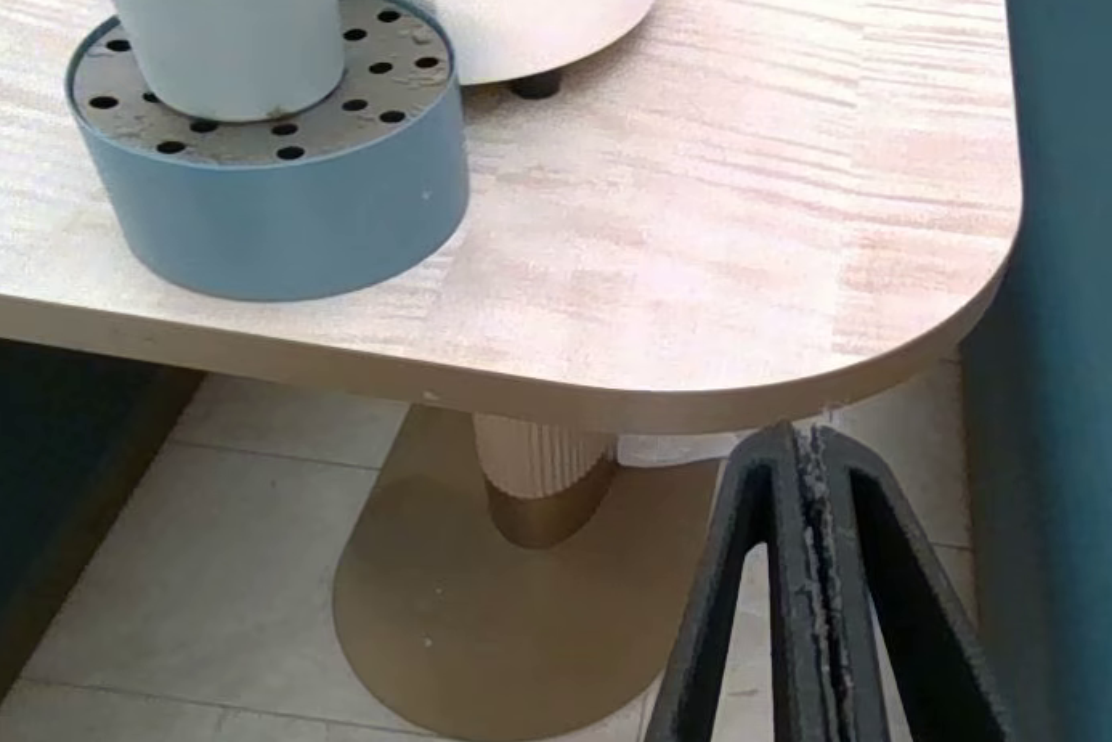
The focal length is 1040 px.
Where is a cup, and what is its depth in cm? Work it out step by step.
Pixel: (212, 10)
Endpoints: (122, 22), (340, 22)
Span in pixels = 340 - 122 = 218 px
Actual span: about 6.1 cm
Distance = focal length * actual span / span in pixels = 1040 * 6.1 / 218 = 29.1 cm
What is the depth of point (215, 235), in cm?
31.2
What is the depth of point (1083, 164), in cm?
100.3
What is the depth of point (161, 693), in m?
1.030
